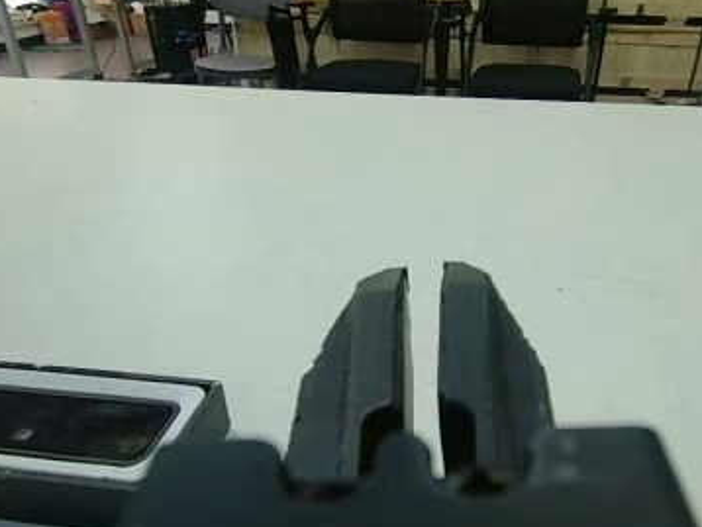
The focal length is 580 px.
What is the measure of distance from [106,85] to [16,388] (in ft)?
1.96

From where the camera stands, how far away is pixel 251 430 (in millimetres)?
215

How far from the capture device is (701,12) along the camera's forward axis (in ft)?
7.90

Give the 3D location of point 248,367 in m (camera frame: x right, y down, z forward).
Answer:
(-0.043, 0.044, 0.248)

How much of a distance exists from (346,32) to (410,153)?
2.26 meters

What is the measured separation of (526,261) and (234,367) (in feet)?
0.54

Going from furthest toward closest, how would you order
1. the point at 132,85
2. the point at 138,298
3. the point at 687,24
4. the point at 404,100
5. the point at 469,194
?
the point at 687,24 > the point at 132,85 > the point at 404,100 > the point at 469,194 > the point at 138,298

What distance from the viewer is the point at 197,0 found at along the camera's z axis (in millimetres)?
3392

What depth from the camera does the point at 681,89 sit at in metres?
2.54

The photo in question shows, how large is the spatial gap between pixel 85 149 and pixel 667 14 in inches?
105.33

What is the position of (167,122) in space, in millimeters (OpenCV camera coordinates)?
(-170, -131, 580)

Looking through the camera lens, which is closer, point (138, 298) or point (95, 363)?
point (95, 363)

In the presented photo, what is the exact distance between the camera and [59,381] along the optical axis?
211 millimetres

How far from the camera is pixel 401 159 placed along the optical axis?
1.543 ft

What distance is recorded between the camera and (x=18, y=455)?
18.0 cm

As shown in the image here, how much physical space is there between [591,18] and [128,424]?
2.69 metres

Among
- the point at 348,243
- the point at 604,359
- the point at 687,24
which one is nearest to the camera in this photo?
the point at 604,359

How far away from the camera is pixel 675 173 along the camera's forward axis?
1.382 feet

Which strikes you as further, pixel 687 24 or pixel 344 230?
pixel 687 24

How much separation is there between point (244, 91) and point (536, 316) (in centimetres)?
51.1

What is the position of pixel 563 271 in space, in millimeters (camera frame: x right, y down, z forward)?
(114, 4, 302)

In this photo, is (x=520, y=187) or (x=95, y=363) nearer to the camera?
(x=95, y=363)

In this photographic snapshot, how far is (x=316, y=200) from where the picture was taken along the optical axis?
40.4 cm
